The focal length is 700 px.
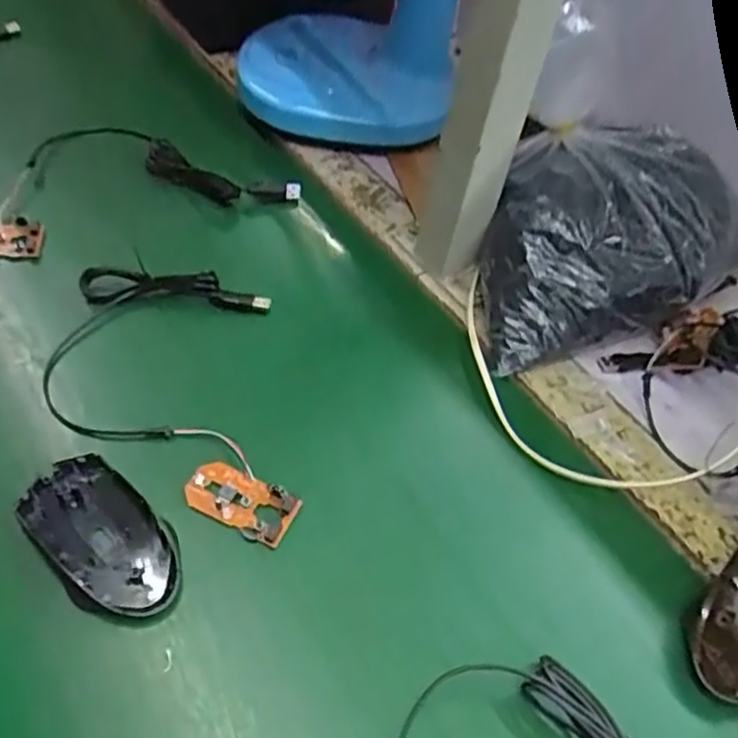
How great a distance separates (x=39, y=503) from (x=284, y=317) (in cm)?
21.8

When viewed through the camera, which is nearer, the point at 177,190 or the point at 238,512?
the point at 238,512

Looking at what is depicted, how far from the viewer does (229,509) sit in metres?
0.415

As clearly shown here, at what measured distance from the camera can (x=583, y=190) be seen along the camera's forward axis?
21.16 inches

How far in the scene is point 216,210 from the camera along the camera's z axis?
24.04 inches

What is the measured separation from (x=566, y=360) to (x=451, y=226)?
13.0cm

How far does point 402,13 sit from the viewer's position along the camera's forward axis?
2.314 ft

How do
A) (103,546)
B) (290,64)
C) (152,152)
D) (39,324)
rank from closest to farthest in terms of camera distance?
(103,546) → (39,324) → (152,152) → (290,64)

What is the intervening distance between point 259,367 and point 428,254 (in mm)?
173

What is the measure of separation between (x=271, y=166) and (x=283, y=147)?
0.023 meters

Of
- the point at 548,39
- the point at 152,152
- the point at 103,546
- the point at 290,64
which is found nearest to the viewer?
the point at 103,546

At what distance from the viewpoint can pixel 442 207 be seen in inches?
21.35

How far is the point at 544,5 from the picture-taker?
424 millimetres

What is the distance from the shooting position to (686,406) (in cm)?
53.6

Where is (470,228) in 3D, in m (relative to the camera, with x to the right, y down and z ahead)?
(0.075, -0.104, 0.540)

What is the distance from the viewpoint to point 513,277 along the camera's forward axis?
520mm

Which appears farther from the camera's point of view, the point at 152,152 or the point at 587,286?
the point at 152,152

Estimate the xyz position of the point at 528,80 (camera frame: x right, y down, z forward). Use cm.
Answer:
(9.9, -17.9, 46.1)

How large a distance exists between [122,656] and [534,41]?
0.435 m

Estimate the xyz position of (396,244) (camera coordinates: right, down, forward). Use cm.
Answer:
(2.2, -10.5, 60.5)

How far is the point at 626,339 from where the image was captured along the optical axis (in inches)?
21.77

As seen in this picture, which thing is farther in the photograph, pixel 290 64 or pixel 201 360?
pixel 290 64

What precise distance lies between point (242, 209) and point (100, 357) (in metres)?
0.201
